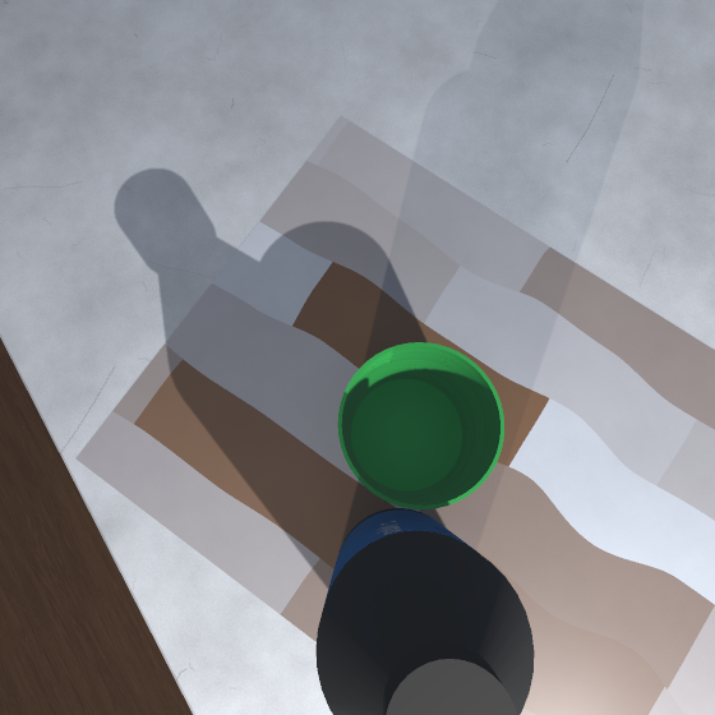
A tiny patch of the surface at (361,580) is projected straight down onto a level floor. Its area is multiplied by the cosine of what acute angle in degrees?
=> 60 degrees.
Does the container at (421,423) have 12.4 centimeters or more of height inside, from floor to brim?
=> No.
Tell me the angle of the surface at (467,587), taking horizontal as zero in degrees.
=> 60 degrees.
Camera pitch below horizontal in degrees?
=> 79 degrees.
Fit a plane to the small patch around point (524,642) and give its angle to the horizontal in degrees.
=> 60 degrees.
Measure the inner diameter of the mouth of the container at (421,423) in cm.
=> 6.7 centimeters.
